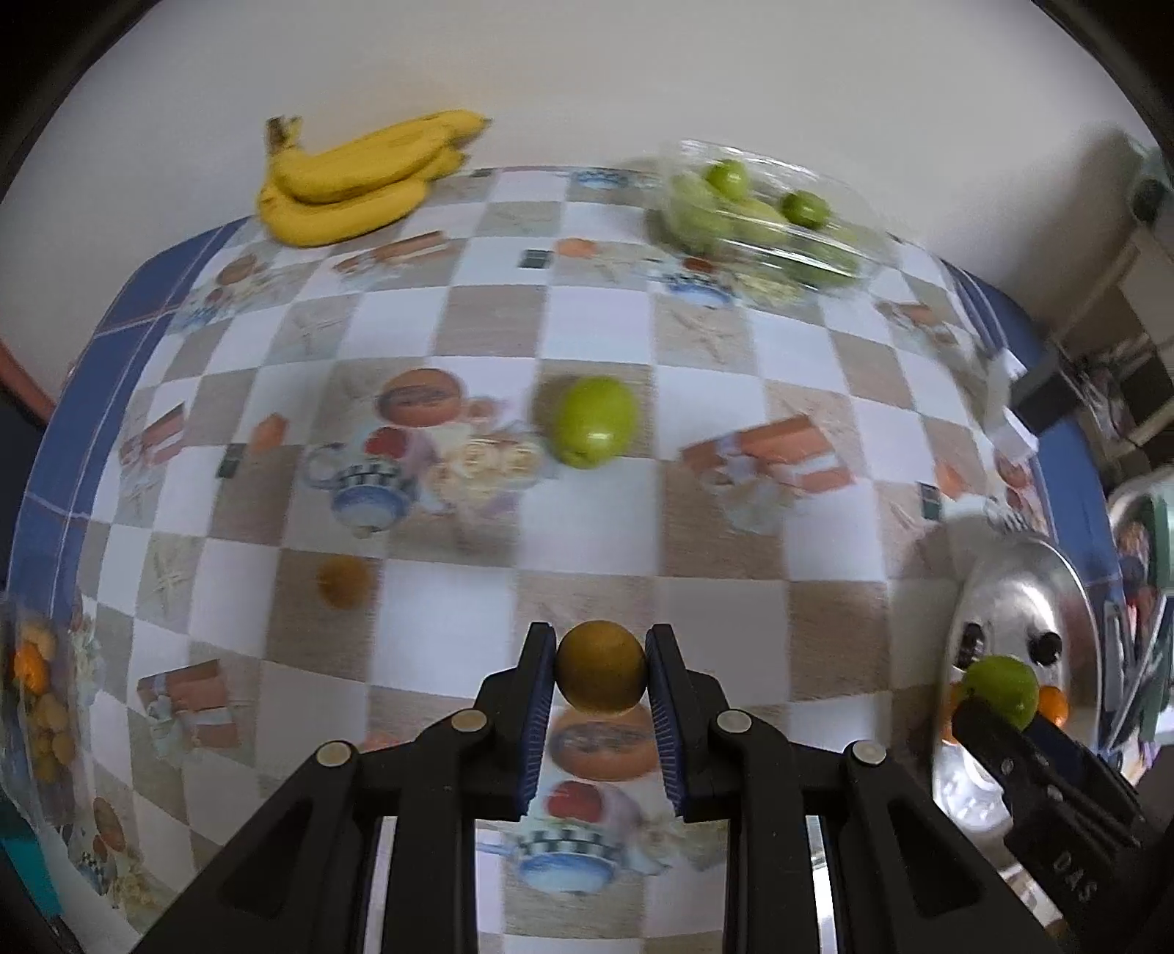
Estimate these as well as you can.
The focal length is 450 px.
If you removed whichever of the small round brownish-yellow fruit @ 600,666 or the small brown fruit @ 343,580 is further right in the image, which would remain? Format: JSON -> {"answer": "the small brown fruit"}
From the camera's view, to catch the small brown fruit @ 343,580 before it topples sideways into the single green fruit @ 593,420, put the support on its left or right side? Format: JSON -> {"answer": "right"}
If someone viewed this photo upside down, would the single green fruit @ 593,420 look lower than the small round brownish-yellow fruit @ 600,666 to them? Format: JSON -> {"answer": "yes"}
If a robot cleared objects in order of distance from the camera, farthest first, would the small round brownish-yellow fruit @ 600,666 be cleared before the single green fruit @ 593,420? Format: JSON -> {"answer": "no"}
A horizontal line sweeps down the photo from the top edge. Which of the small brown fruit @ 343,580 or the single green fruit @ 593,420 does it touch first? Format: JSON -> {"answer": "the single green fruit"}
